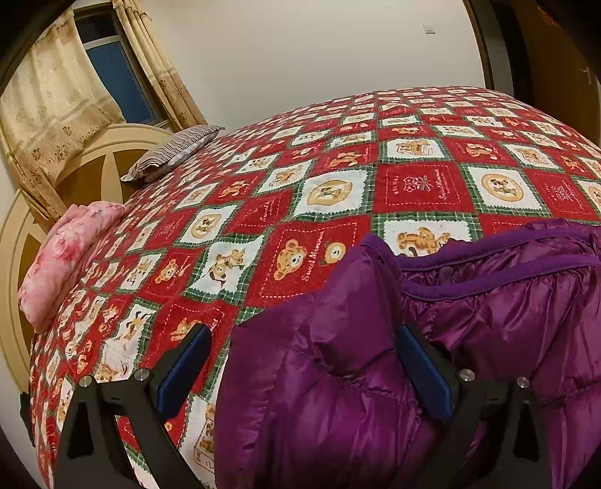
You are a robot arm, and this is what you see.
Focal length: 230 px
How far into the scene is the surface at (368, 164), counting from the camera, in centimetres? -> approximately 25.9 cm
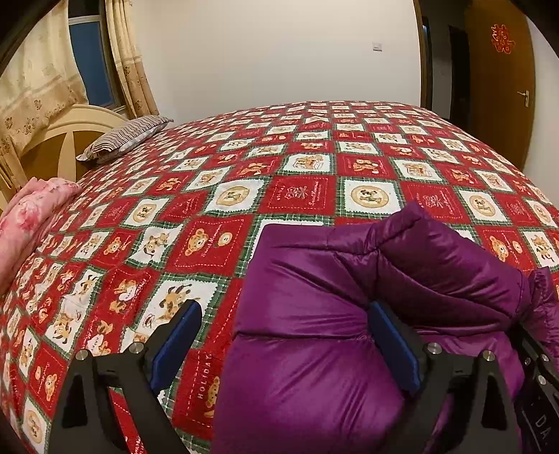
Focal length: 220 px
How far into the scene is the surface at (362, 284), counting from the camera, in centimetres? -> approximately 10.9 cm
